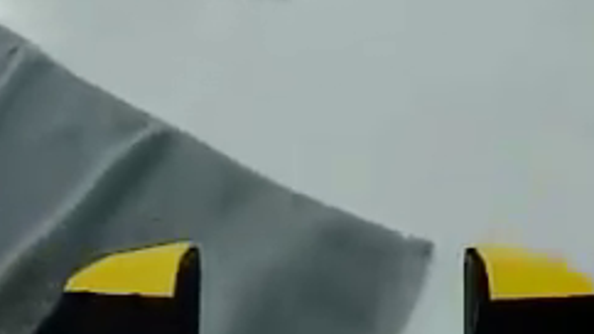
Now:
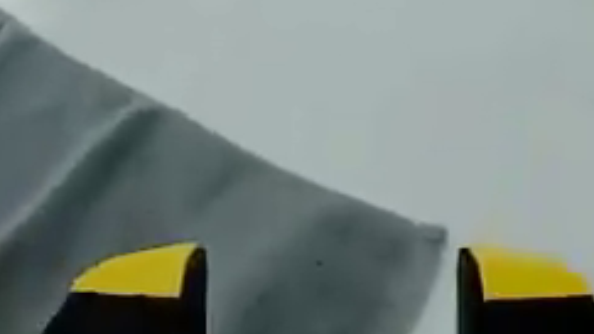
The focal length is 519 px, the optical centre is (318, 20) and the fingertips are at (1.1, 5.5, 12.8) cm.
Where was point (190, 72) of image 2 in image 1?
[196, 97]
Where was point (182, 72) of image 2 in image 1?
[190, 97]
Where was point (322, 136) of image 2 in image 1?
[320, 158]
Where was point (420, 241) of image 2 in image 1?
[410, 253]
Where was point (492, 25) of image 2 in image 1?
[478, 55]
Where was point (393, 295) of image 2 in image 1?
[386, 302]
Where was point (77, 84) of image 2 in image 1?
[93, 107]
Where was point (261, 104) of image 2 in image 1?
[264, 128]
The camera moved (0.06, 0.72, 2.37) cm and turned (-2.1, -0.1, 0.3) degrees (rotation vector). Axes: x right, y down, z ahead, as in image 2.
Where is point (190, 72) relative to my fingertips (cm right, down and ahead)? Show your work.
Same point in image 1: (196, 97)
Lens distortion: small
Corrected for the turn = (196, 97) rotated by (2.1, 0.1, -0.3) degrees = (198, 78)
Disparity in x = 198 - 190 = 8 px, too small to triangulate
Depth ≈ 29.5 cm
Right of the camera ≈ -7.5 cm
Down from the camera ≈ 3.0 cm
From the fingertips = (right, down, depth) - fingertips = (-7.5, 3.0, 29.5) - (1.1, 5.5, 12.8) = (-8.6, -2.5, 16.7) cm
Is that point where the fingertips would close? no
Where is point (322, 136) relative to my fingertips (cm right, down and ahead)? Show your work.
Same point in image 1: (320, 158)
Lens distortion: small
Corrected for the turn = (320, 158) rotated by (2.1, 0.1, -0.3) degrees = (322, 138)
Disparity in y = 138 - 136 = 2 px, too small to triangulate
Depth ≈ 24.4 cm
Right of the camera = (x - centre x) * depth / focal length = (322 - 318) * 24.4 / 519 = 0.2 cm
Down from the camera = (y - centre y) * depth / focal length = (136 - 20) * 24.4 / 519 = 5.5 cm
From the fingertips = (right, down, depth) - fingertips = (0.2, 5.5, 24.4) - (1.1, 5.5, 12.8) = (-0.9, 0.0, 11.6) cm
Is that point where the fingertips would close? no
